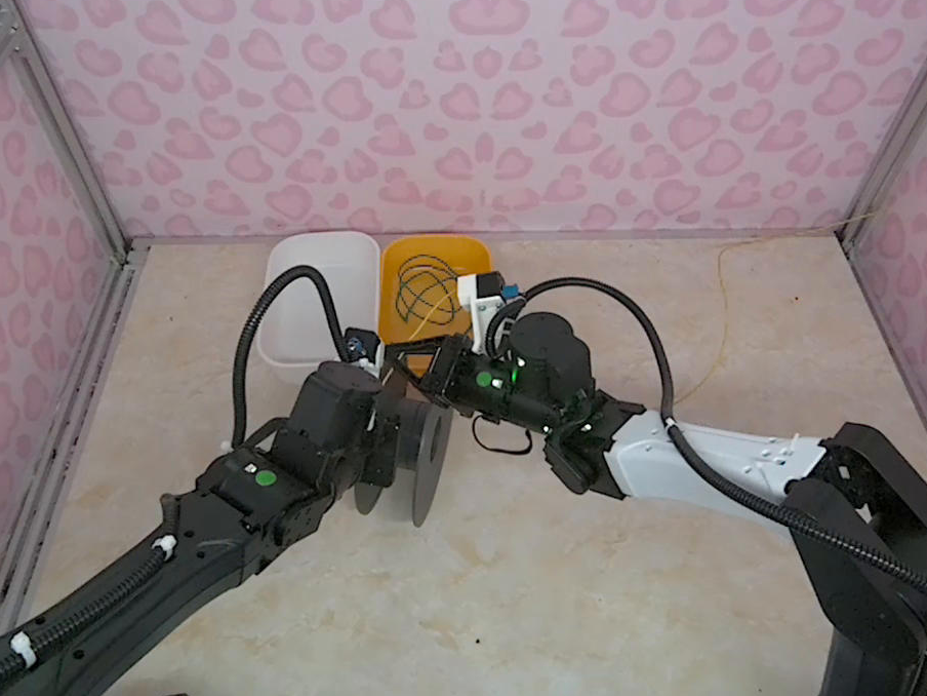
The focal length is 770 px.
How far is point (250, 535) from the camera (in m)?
0.54
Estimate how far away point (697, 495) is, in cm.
60.4
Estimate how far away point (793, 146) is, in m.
1.15
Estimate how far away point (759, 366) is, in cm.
107.0
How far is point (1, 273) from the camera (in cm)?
97.4
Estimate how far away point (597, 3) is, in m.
0.98
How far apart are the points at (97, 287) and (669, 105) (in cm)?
91.9
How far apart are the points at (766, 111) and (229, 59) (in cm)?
75.2
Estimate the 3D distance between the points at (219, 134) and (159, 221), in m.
0.22
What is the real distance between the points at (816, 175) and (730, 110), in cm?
20.2
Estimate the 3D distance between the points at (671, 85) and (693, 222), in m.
0.27
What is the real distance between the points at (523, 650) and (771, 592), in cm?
29.4
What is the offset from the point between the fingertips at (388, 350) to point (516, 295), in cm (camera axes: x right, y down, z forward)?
13.5, -5.9, -2.7
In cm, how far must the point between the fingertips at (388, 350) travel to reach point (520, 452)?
17.6
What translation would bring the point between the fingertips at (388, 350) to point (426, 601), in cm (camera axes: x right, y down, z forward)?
3.9, 28.8, 5.1
